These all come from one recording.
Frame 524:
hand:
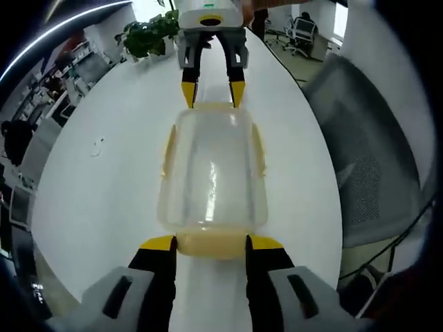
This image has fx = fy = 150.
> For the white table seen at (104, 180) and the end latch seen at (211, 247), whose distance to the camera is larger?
The white table
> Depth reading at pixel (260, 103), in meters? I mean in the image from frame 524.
Around 0.325 meters
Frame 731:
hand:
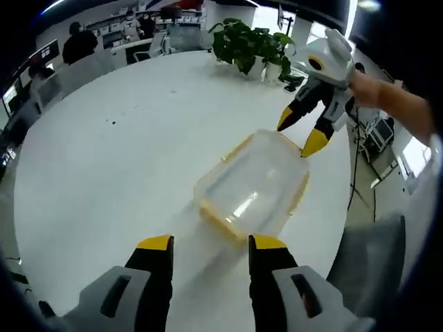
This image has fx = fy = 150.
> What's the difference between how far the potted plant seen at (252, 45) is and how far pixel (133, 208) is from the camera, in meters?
Around 0.215 meters
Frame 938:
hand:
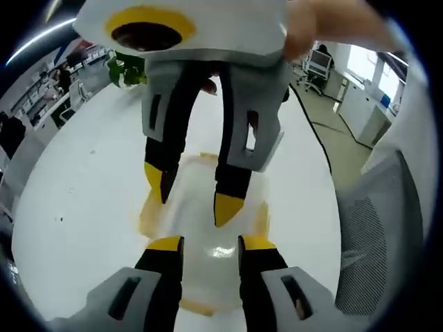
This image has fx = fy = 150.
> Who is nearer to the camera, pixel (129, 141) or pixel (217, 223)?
Pixel (217, 223)
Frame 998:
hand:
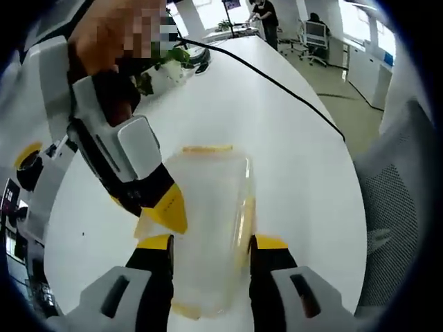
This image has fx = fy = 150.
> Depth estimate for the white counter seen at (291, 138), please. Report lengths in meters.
Around 0.238 meters
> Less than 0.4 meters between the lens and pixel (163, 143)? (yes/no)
Yes
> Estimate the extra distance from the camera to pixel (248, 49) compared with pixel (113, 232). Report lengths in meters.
Around 0.410 meters
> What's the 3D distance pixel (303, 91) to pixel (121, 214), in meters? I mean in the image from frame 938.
Around 3.308 meters
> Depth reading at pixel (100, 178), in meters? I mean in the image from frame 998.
Around 0.108 meters
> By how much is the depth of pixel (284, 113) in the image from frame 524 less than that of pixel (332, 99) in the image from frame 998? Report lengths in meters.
1.030 meters
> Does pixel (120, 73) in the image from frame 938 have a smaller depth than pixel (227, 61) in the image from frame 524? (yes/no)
No
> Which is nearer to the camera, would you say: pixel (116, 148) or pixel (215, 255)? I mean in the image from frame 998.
Pixel (116, 148)
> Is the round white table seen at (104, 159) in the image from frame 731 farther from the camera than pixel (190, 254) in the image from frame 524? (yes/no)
Yes
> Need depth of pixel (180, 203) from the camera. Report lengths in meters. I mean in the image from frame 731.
Around 0.215 meters
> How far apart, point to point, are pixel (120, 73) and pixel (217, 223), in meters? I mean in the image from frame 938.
Around 0.569 meters
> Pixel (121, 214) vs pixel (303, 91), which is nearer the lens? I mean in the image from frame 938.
Pixel (121, 214)
